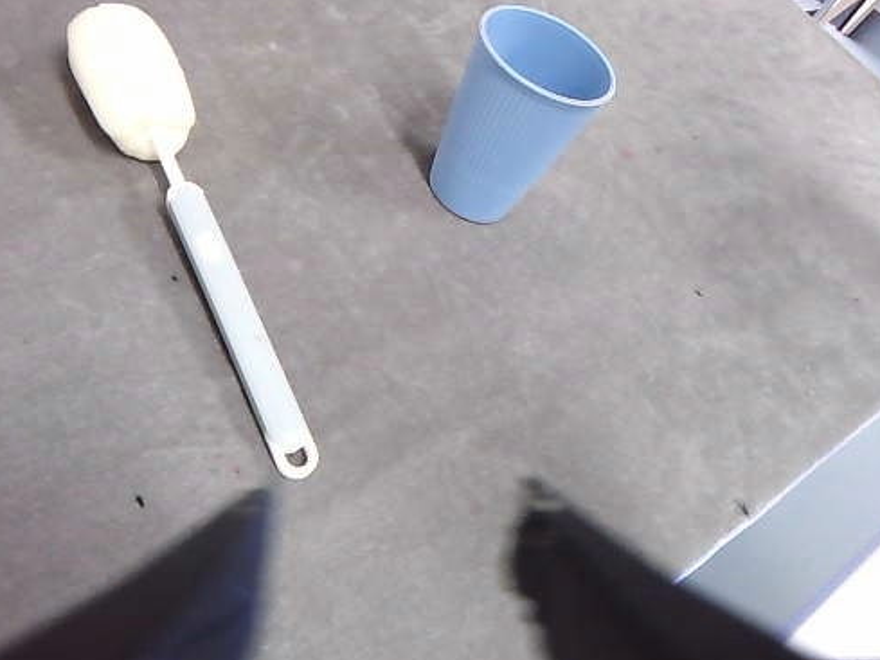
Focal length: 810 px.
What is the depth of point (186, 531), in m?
0.335
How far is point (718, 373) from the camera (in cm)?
51.1
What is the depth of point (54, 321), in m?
0.371
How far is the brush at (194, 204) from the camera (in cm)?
41.6
